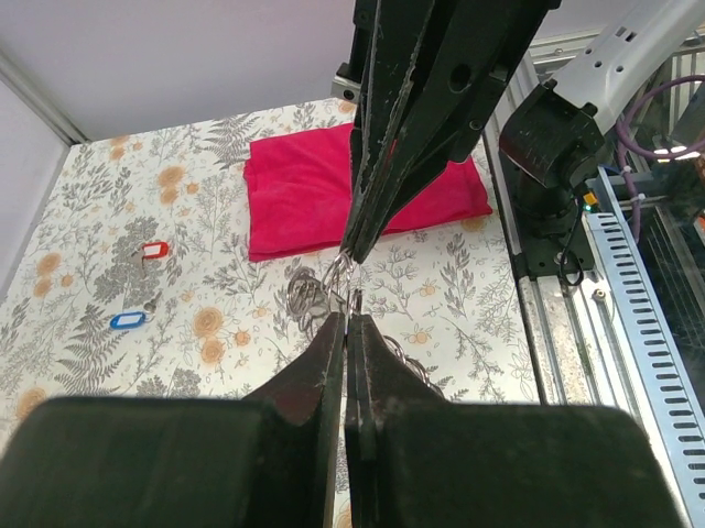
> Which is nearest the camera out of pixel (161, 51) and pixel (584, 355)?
pixel (584, 355)
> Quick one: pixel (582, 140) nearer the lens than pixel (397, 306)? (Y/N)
Y
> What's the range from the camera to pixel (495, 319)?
46.0 centimetres
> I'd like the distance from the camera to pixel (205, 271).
56.9 centimetres
